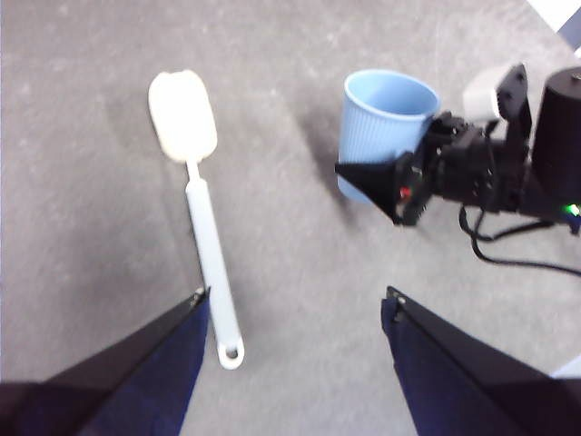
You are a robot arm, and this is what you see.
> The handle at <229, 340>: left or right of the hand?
To center on the handle at <229, 340>, the arm must translate left.
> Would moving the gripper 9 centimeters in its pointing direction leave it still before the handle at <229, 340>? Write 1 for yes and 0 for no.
1
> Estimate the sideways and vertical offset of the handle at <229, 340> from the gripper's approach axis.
In gripper coordinates, pointing the fingers straight at the handle at <229, 340> calls for a shift of 5.5 centimeters left and 13.7 centimeters down.
